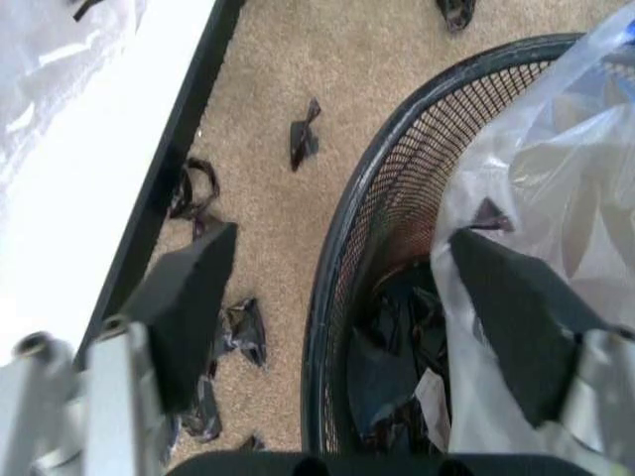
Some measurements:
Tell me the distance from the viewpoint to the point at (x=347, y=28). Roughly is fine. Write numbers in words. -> Eighteen inches
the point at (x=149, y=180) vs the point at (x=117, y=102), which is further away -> The point at (x=149, y=180)
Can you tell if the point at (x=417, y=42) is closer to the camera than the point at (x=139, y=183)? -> Nope
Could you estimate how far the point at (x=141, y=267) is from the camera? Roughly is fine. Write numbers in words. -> Fifteen inches
